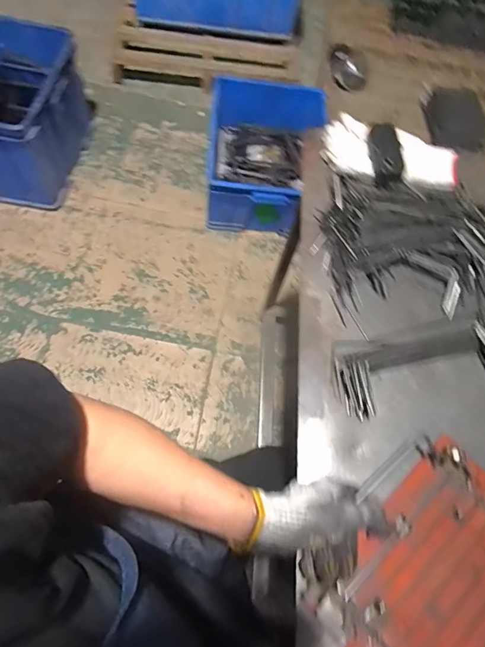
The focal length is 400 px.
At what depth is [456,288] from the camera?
566 millimetres

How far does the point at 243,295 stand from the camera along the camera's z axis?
4.462ft

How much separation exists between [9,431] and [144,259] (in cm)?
119.8

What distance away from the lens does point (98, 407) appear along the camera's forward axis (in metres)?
0.358

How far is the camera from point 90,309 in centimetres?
128.3

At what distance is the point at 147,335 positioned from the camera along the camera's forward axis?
126.0 centimetres

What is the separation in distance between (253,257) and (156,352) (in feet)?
1.606

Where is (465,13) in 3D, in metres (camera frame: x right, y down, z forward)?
(1.034, -1.439, 1.868)

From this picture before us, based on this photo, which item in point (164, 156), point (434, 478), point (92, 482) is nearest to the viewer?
point (92, 482)

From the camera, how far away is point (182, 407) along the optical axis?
117.9 centimetres

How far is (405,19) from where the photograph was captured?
1.893 m

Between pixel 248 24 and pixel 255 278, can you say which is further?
pixel 248 24

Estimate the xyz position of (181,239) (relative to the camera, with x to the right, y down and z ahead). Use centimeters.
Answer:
(-21.5, -29.7, 142.5)

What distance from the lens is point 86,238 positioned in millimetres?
1382

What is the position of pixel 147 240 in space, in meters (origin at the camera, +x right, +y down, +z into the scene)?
(-0.332, -0.293, 1.413)

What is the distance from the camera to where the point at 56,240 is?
1359mm

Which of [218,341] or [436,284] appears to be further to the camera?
[218,341]

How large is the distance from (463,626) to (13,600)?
0.426 metres

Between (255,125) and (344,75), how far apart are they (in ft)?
1.610

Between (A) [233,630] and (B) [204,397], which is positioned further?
(B) [204,397]

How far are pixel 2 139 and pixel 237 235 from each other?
78.6cm

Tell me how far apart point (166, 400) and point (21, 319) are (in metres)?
0.523

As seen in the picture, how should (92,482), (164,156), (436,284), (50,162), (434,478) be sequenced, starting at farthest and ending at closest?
(164,156), (50,162), (436,284), (434,478), (92,482)
